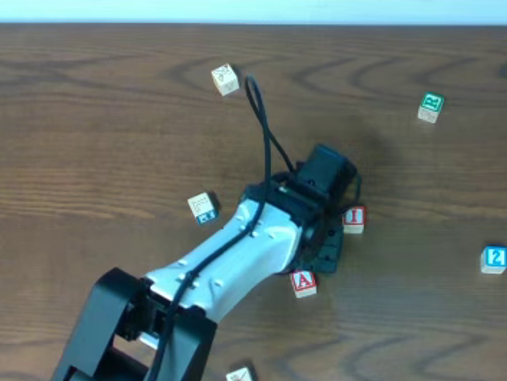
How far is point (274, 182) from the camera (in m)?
0.663
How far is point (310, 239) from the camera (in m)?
0.650
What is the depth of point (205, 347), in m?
0.475
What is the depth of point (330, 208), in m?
0.731
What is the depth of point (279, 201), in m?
0.637
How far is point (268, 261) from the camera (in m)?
0.596
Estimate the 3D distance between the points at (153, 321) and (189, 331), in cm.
5.1
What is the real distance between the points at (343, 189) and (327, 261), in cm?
11.8
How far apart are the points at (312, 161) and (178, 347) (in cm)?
31.4
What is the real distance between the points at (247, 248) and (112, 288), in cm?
13.0
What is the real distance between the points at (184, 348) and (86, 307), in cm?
8.0
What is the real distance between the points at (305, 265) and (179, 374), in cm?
37.5
